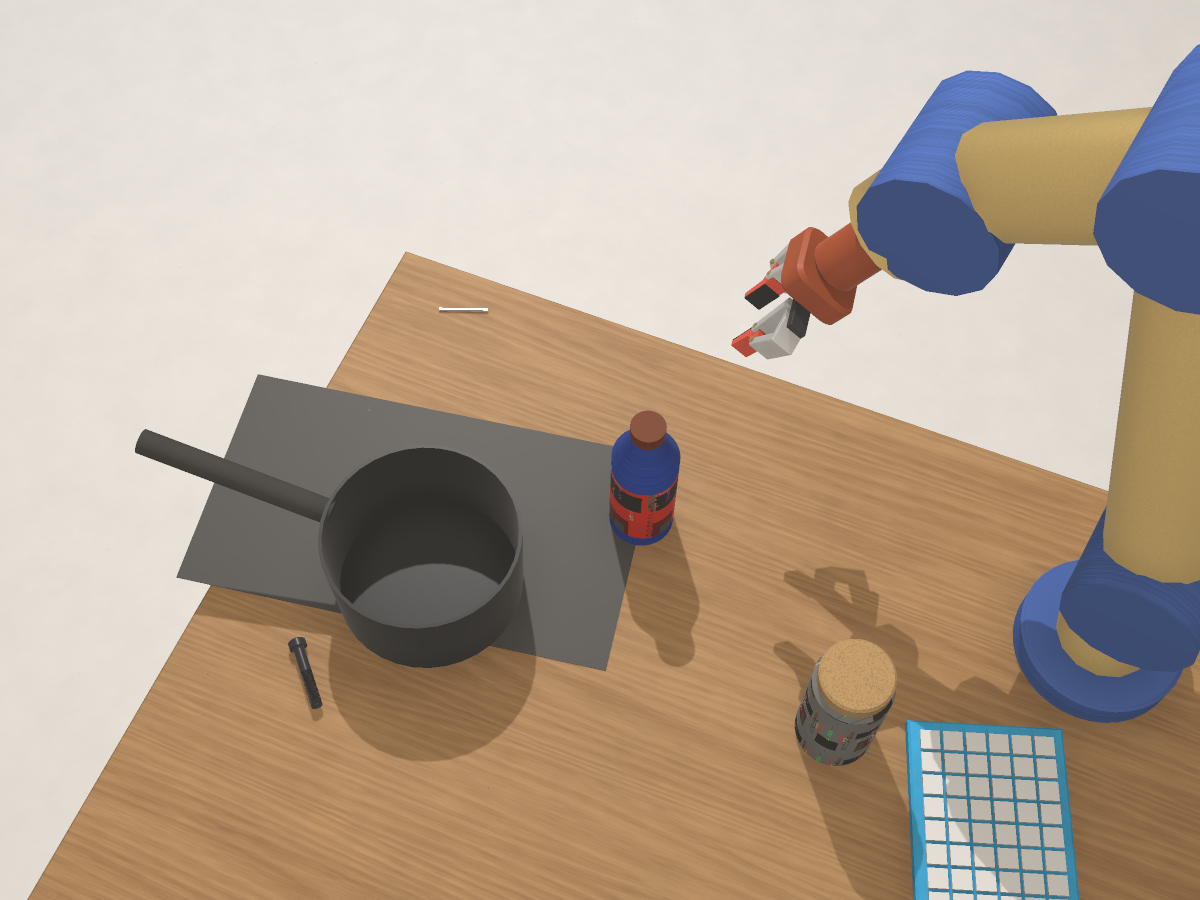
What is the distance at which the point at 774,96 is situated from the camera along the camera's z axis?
8.228 ft

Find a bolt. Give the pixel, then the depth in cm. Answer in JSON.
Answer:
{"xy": [305, 670], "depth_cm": 125.5}

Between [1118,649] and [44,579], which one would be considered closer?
[1118,649]

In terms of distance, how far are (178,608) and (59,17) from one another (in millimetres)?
1173

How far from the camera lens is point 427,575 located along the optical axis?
4.291 feet

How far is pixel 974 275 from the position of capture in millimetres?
1016

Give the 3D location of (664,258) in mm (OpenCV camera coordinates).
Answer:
(102, -304, 2338)

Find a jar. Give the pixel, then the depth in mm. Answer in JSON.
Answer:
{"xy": [845, 702], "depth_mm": 1121}

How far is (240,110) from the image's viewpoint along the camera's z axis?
2478 millimetres

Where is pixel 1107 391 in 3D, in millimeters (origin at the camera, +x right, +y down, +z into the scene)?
(766, -88, 2226)

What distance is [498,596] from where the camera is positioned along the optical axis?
1210 millimetres

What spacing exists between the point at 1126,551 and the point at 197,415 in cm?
148.5

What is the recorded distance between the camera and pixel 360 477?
126.6cm

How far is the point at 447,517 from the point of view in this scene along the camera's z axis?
4.384 ft

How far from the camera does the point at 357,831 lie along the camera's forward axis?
1.20m

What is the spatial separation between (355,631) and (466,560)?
12.0cm

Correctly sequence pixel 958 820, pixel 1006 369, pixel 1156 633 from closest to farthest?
pixel 1156 633 < pixel 958 820 < pixel 1006 369

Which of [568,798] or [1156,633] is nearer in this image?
[1156,633]

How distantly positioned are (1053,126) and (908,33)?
5.822 ft
